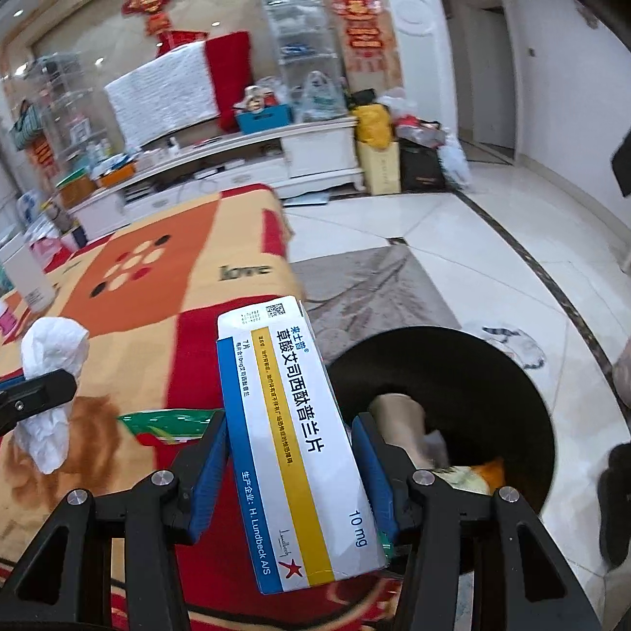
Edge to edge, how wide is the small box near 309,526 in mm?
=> 42 mm
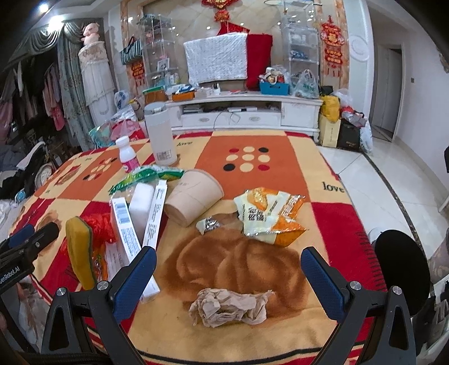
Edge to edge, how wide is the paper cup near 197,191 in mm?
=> 67 mm
